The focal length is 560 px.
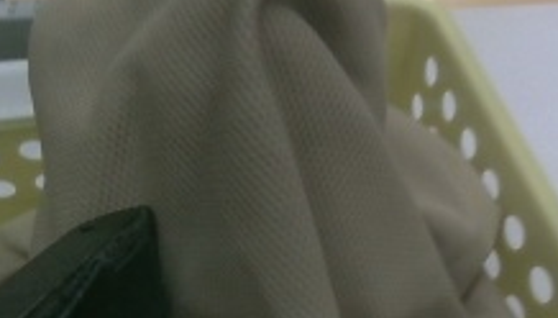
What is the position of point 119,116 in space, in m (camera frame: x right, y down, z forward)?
(-0.029, -0.008, 0.106)

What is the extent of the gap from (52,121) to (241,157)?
37 mm

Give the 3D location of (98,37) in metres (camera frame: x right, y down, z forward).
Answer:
(-0.032, -0.022, 0.107)

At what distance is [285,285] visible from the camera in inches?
3.89

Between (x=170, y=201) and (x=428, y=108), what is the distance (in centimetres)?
9.9

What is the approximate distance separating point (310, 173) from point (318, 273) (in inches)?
0.72

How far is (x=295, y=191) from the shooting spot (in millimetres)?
99

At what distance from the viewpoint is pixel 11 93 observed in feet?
0.784

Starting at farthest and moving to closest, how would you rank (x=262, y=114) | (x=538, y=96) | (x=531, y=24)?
1. (x=531, y=24)
2. (x=538, y=96)
3. (x=262, y=114)

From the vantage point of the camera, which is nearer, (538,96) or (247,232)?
(247,232)

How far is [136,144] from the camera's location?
107 millimetres

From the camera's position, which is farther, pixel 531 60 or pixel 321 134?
pixel 531 60

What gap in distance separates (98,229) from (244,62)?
3.5cm

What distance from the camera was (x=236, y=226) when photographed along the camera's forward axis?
10.1 cm

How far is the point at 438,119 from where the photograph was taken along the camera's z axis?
0.542 ft

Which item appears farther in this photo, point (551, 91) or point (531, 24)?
point (531, 24)

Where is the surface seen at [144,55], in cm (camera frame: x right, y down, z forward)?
(-2.3, -1.8, 10.2)

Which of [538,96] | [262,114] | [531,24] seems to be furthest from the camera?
[531,24]

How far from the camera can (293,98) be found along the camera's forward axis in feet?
0.328

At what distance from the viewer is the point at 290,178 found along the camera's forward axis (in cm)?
9.8

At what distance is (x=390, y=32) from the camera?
0.173 metres

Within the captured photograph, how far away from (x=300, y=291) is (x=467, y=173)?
6.1 centimetres

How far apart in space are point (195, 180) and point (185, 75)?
0.061ft
